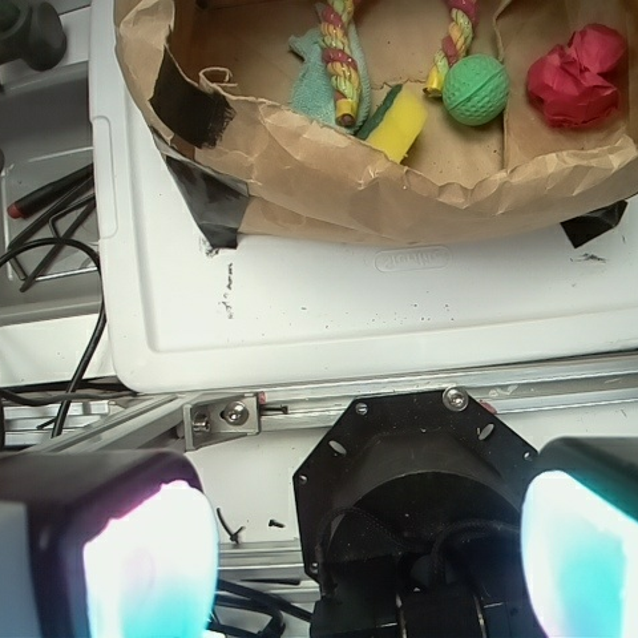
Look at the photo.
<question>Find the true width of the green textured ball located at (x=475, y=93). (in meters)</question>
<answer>From the image, the width of the green textured ball located at (x=475, y=93) is estimated at 0.04 meters.</answer>
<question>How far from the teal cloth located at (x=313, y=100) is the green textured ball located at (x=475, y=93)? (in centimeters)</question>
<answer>The teal cloth located at (x=313, y=100) lies at a distance from the green textured ball located at (x=475, y=93) of about 9 centimeters.</answer>
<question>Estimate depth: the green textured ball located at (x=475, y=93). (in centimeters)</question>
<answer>The z-distance from the camera to the green textured ball located at (x=475, y=93) is 25 centimeters.</answer>
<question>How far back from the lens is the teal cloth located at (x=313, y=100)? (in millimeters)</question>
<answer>The z-distance from the camera to the teal cloth located at (x=313, y=100) is 259 millimeters.</answer>
